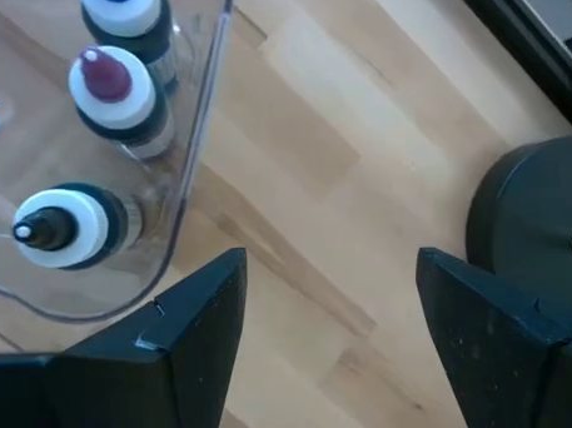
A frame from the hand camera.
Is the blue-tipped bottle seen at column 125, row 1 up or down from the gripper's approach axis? Shift up.
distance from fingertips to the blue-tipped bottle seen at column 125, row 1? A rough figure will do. Around 12 cm, I'd say.
